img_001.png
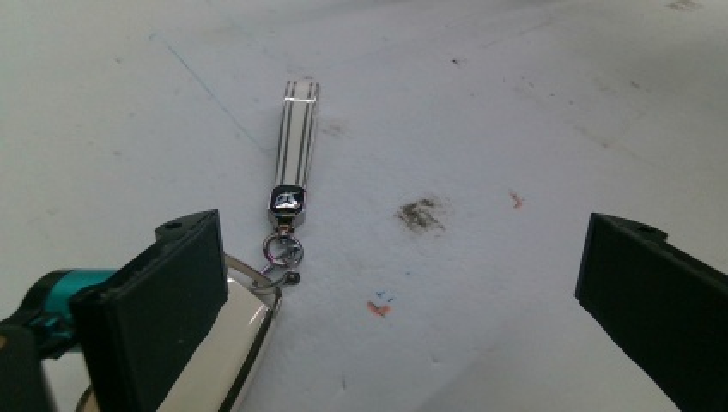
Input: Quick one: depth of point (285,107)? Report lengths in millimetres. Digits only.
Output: 195
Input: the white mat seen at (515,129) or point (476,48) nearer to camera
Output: white mat seen at (515,129)
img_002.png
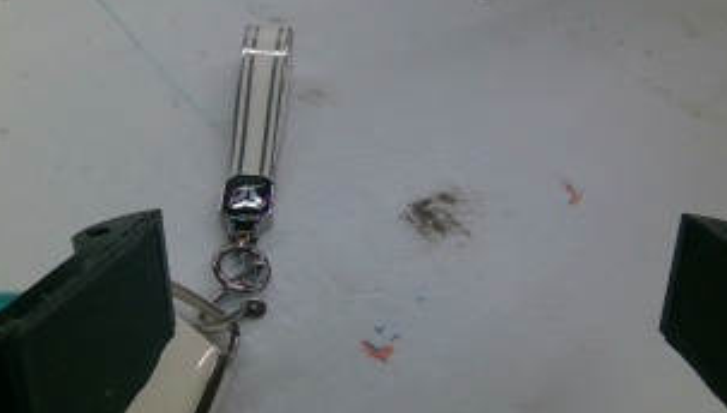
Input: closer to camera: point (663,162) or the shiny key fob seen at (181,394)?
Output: shiny key fob seen at (181,394)
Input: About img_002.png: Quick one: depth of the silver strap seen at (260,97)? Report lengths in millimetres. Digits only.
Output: 185
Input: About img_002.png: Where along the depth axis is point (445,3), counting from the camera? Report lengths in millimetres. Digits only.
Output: 271
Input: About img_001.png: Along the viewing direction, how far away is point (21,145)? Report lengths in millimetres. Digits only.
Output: 184
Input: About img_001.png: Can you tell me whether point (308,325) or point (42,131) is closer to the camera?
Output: point (308,325)
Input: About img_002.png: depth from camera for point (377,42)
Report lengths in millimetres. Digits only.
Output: 242
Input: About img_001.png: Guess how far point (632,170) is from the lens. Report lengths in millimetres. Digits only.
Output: 226
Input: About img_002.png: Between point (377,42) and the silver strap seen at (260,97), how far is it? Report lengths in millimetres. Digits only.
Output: 81
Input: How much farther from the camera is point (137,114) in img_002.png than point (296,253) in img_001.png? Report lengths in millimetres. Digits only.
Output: 37
